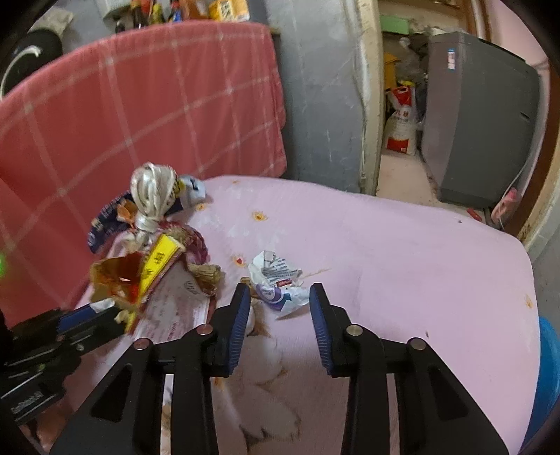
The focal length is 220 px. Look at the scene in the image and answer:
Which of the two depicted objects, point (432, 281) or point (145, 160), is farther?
point (145, 160)

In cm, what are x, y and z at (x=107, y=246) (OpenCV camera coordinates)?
(-22.9, 1.7, 22.1)

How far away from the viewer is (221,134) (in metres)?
0.34

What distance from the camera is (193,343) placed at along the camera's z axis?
2.67 inches

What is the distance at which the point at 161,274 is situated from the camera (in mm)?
98

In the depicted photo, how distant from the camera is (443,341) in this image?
9.0 centimetres

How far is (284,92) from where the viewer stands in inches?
19.88

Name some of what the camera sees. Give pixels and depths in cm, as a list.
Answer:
- crumpled wrapper (278, 283): 12.5 cm

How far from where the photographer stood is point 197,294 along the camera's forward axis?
130mm

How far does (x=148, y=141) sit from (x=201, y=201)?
0.12 meters

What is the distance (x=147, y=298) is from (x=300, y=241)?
0.12 meters

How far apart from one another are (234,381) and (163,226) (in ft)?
0.43

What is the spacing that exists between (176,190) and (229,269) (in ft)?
0.30

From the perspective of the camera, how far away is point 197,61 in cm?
22.7

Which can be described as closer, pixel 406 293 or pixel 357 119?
pixel 406 293

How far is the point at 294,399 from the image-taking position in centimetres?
8.9

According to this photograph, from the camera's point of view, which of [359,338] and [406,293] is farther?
[406,293]

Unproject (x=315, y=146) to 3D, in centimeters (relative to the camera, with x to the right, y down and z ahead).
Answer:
(11.2, -26.0, 59.6)
